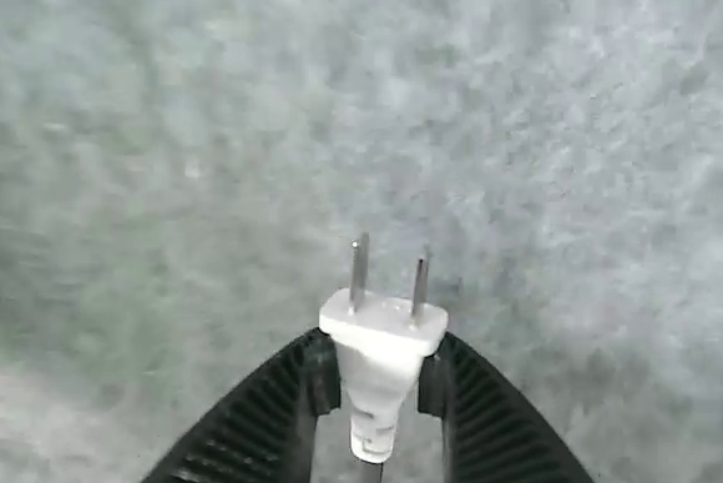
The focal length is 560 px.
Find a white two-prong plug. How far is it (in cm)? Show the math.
Position in the image: (383, 335)
Opposite edges: (319, 322), (420, 367)
Size in pixels = sqrt((420 - 319)^2 + (367 - 322)^2) = 111 px
Physical size: about 2.5 cm
Distance from the camera = focal length * physical size / size in pixels = 560 * 2.5 / 111 = 12.6 cm
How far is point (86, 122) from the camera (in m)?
0.143
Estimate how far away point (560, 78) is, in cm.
11.4
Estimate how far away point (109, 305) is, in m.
0.171
